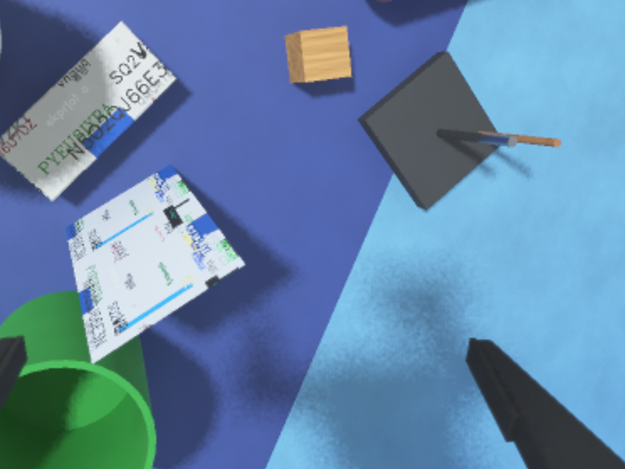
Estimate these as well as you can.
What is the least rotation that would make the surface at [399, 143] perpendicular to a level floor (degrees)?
90°
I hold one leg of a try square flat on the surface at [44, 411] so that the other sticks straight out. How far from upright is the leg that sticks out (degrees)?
0°
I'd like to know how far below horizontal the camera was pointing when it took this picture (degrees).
66°
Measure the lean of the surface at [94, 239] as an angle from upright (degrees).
13°
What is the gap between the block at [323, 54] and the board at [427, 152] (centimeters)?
3 centimetres
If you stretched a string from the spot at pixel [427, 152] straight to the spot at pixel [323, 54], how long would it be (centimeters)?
9 centimetres
